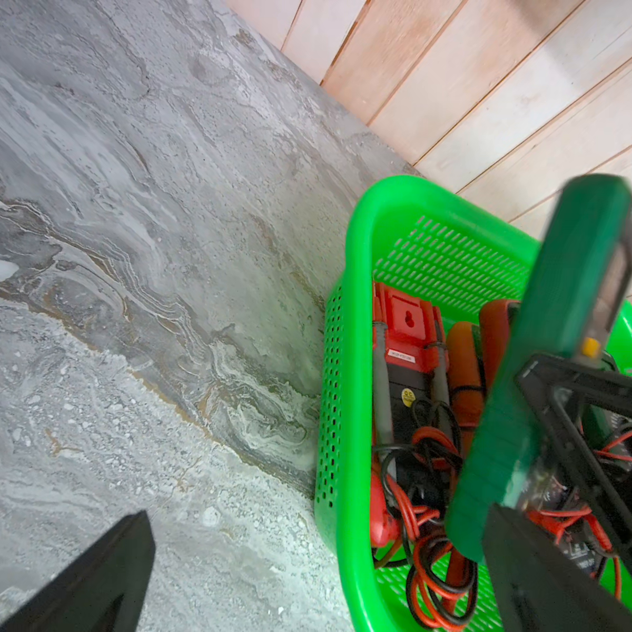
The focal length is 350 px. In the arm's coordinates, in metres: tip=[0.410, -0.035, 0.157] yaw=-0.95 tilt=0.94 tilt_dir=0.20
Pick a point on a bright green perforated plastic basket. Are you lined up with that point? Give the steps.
Bright green perforated plastic basket: at (423, 242)
Going straight down, the gripper lands at: (200, 491)
Gap right in the picture ~ 0.132 m
Gap up in the picture ~ 0.164 m
Picture right, in the arm's axes = (cos(yaw), sin(yaw)) = (cos(-0.95), sin(-0.95)) = (0.582, -0.813)
Picture up, in the arm's axes = (-sin(yaw), cos(yaw)) = (0.813, 0.582)
Move = gap right * picture right + gap up * picture up = 0.132 * (0.582, -0.813) + 0.164 * (0.813, 0.582) = (0.210, -0.012) m
New position = tip + move = (0.410, -0.035) + (0.210, -0.012) = (0.620, -0.047) m
Length of the move = sqrt(0.210**2 + (-0.012)**2) = 0.210 m
Lined up (within 0.02 m)? 0.210 >= 0.02, so no
